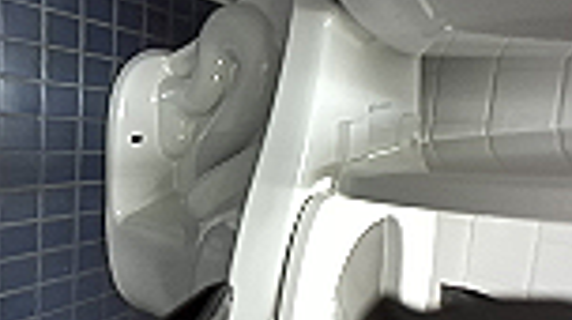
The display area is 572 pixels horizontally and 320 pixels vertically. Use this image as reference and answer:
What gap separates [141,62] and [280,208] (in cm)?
47.2

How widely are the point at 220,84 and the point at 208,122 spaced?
71 mm

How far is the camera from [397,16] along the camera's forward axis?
281mm

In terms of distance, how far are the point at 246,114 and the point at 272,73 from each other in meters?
0.073

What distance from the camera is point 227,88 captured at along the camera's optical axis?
1.814 feet

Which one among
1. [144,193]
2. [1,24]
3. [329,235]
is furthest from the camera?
[144,193]

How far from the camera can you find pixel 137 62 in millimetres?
599

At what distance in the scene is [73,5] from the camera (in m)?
0.517

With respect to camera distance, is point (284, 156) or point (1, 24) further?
point (1, 24)

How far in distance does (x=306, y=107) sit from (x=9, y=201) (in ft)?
1.520

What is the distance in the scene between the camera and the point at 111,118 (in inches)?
22.59

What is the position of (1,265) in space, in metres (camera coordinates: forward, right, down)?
(0.463, -0.413, 0.153)

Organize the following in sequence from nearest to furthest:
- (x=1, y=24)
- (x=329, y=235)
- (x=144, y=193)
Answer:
1. (x=329, y=235)
2. (x=1, y=24)
3. (x=144, y=193)

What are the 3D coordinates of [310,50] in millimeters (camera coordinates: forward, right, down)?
(306, 22, -98)

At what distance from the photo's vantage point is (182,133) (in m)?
0.651

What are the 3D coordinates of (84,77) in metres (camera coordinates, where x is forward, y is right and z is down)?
(0.537, -0.329, -0.136)

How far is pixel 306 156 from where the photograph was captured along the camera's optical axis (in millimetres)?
289

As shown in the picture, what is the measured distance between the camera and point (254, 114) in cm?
49.8

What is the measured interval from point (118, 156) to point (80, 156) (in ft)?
0.205

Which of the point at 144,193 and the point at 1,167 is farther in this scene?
the point at 144,193

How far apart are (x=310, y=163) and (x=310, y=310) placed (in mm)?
122

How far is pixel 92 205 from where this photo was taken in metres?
0.561

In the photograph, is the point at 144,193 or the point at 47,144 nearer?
the point at 47,144
